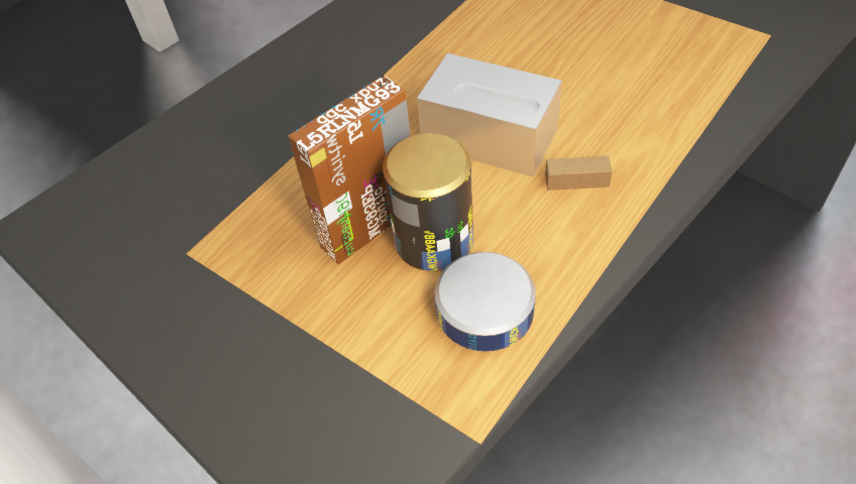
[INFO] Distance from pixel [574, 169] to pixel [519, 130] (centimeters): 6.7
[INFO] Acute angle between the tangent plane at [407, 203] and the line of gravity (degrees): 0
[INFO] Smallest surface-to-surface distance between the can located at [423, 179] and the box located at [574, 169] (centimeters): 8.9
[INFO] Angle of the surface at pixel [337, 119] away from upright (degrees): 90
